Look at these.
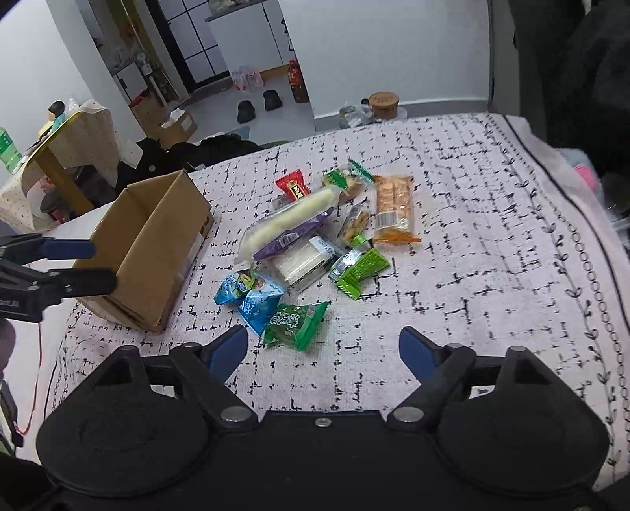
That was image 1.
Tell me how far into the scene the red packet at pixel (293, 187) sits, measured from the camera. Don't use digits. three hundred fifty-two millimetres
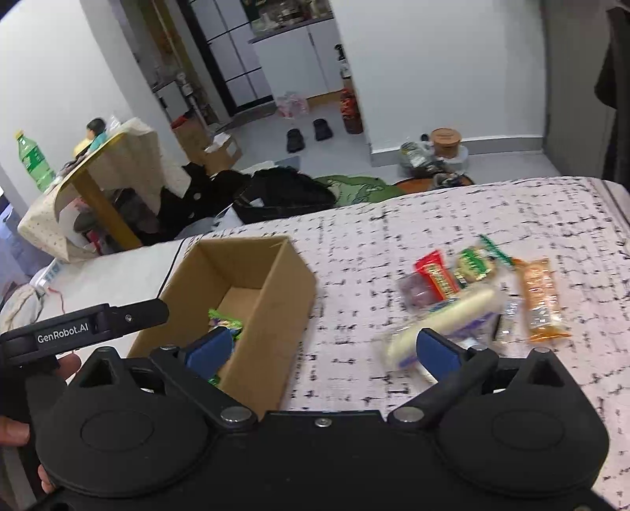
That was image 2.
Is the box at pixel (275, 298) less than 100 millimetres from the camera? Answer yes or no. no
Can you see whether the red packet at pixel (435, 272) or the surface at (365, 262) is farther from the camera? the surface at (365, 262)
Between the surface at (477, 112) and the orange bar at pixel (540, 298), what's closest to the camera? the orange bar at pixel (540, 298)
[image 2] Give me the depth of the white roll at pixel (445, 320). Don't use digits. two hundred forty-three millimetres
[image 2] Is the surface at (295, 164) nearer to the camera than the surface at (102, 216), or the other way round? the surface at (102, 216)
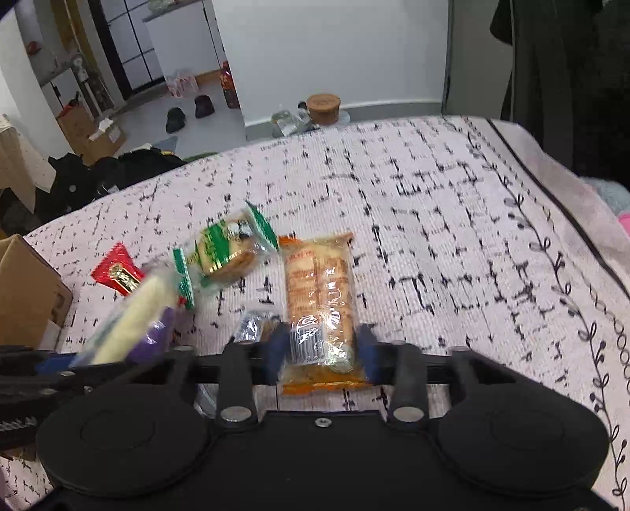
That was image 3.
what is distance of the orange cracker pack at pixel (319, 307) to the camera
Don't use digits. one hundred sixty millimetres
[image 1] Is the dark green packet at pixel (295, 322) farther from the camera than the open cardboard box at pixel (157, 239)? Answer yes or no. no
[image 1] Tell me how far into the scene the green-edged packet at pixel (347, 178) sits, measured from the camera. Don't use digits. three hundred sixty-nine millimetres
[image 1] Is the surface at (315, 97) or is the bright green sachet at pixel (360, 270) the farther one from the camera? the surface at (315, 97)
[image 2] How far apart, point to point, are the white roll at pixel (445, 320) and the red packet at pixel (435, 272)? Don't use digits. sixty-three millimetres
